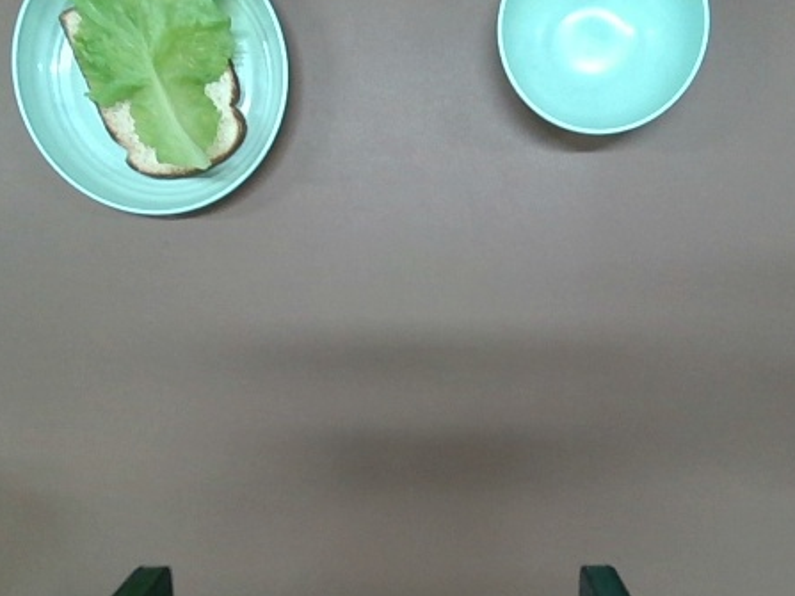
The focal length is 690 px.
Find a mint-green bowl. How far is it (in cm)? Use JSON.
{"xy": [603, 9], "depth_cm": 47.9}
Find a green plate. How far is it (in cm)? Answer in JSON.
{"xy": [63, 118], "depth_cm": 50.7}
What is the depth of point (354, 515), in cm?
56.2
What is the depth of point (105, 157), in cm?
51.3
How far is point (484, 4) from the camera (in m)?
0.49
